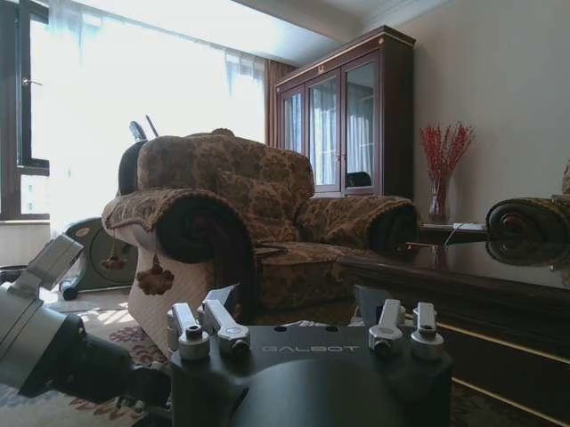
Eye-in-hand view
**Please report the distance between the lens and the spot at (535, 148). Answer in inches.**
Approximately 86.2 inches.

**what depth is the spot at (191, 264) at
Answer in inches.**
Approximately 42.1 inches.

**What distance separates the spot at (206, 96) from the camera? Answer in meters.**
Approximately 3.576 meters.

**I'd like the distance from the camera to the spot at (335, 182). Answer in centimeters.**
Approximately 320.1 centimeters.

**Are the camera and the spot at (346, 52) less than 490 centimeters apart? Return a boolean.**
True

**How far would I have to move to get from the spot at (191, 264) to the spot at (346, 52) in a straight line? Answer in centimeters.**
Approximately 259.3 centimeters.

